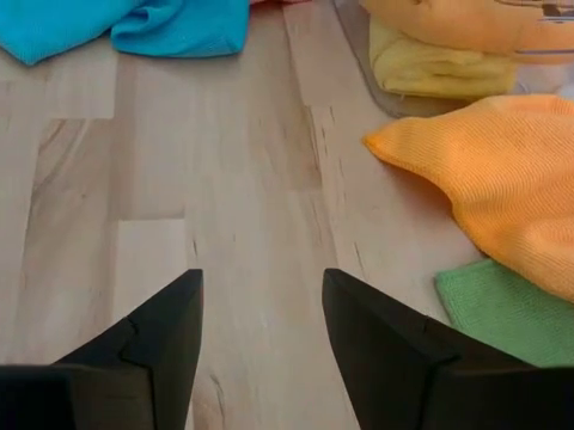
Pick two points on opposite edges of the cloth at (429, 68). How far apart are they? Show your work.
Real size ≈ 10.2 cm
Edge pixels: (370, 51), (507, 91)
Size in the image = √((507 − 370)² + (91 − 51)²) = 143 px
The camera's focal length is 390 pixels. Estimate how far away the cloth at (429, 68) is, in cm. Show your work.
Distance from the camera = focal length × real size / size in the image = 390 × 10.2 / 143 = 27.8 cm
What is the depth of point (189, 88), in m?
0.290
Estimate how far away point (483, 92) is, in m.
0.274
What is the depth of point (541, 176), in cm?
23.8
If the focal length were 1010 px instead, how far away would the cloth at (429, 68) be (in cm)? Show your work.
Distance from the camera = focal length × real size / size in the image = 1010 × 10.2 / 143 = 72.0 cm
